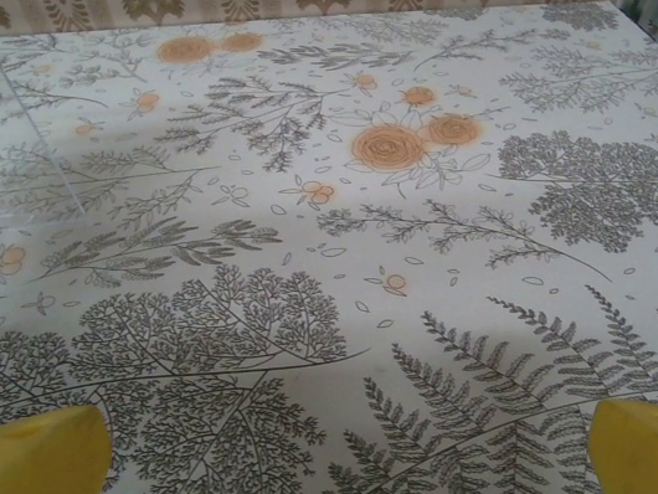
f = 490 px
### Measure the surface at [510, 346] to the surface at [245, 210], straight line.
0.136 m

### What is the true 3D distance from the surface at [566, 106] to the surface at [155, 325]?
0.263 m

### Range to the surface at [11, 317]?
0.203 m

### what depth is the surface at [510, 346] at
0.185 m

### How much distance separates the camera from the surface at [20, 8]?
0.389 m

### I'd like to know how much farther the surface at [245, 210] is than the surface at [155, 325] from where the camera is.
0.042 m

